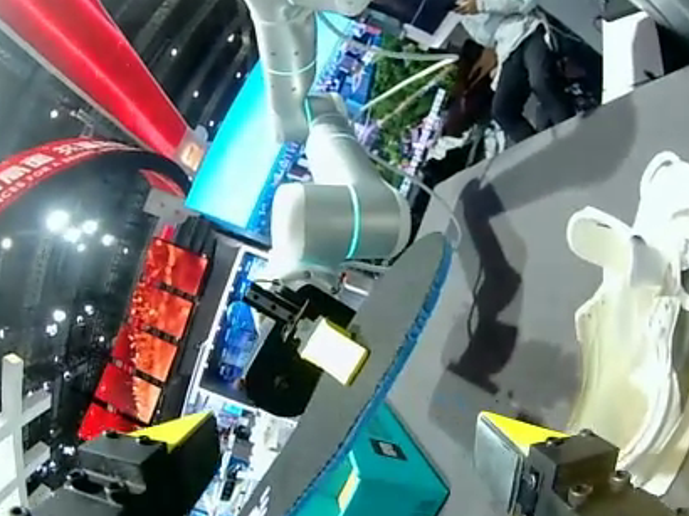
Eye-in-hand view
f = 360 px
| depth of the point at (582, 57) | 1.326 m |
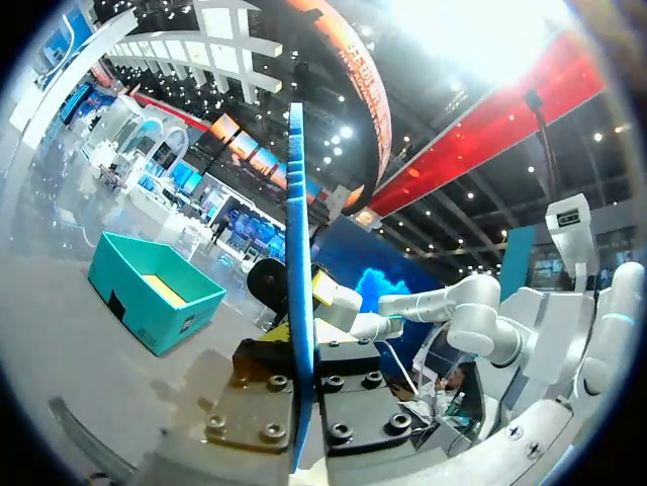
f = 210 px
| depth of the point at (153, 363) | 0.291 m |
